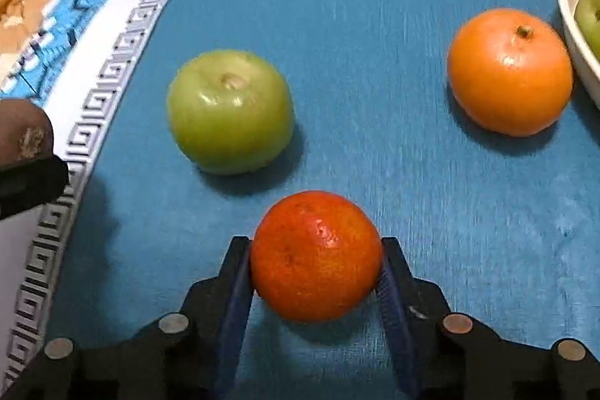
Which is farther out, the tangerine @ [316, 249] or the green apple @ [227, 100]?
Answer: The green apple
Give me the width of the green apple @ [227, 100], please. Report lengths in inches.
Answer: About 1.9 inches
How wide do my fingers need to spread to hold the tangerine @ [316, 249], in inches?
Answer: About 1.5 inches
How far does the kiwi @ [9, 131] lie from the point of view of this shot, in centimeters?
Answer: About 11.5 centimeters
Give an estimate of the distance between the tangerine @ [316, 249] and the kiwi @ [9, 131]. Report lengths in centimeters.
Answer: About 12.1 centimeters
